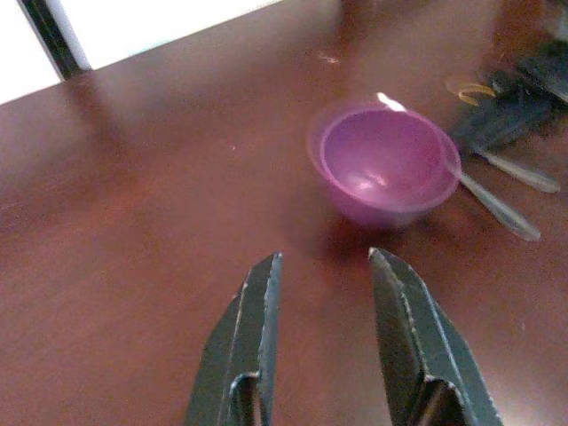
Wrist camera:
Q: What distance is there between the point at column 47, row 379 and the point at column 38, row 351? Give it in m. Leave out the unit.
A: 0.021
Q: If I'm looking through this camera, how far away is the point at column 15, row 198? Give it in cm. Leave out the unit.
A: 32.8
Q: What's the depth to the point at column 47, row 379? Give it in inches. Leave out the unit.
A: 8.5
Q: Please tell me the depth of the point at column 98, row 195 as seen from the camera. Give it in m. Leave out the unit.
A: 0.331
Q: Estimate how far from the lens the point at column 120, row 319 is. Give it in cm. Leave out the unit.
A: 24.2
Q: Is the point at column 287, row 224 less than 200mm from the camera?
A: no
